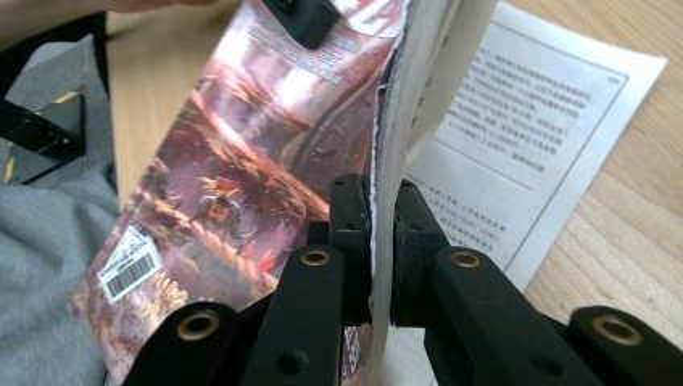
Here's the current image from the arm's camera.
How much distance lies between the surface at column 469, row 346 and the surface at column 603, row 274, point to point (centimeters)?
About 11.7 centimeters apart.

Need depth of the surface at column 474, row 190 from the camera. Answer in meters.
I'd estimate 0.164 meters.

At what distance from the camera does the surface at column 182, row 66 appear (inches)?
10.2 inches, roughly.

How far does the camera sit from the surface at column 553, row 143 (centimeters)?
That's 16.2 centimeters.

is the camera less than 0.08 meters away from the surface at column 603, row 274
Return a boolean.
False

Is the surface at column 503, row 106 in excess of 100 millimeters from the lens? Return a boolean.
True

